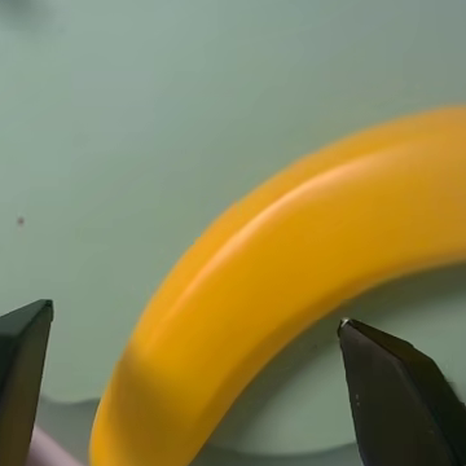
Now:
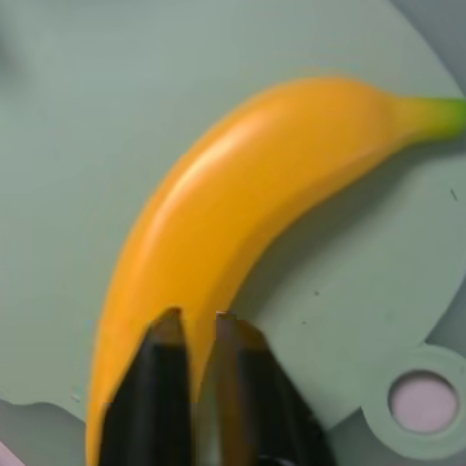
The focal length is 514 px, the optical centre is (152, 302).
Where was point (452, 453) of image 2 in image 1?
out of view
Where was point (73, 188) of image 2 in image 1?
[98, 166]
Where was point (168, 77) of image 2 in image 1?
[191, 25]
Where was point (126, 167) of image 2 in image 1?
[154, 136]
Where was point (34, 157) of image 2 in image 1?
[53, 136]
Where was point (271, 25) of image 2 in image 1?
out of view
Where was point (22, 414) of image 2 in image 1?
[73, 412]
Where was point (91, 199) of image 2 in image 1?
[119, 176]
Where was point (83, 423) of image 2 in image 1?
hidden
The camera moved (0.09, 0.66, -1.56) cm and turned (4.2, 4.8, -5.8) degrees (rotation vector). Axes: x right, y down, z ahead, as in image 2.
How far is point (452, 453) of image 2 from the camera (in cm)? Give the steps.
Match in image 1: out of view, so can't triangulate
Depth ≈ 15.2 cm
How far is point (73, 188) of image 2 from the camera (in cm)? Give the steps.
Match in image 1: (98, 166)
Lens distortion: small
Without the rotation = (98, 166) rotated by (-4.2, -4.8, 5.8) degrees = (67, 197)
Disparity in y = 197 - 188 = 9 px, too small to triangulate
Depth ≈ 19.1 cm
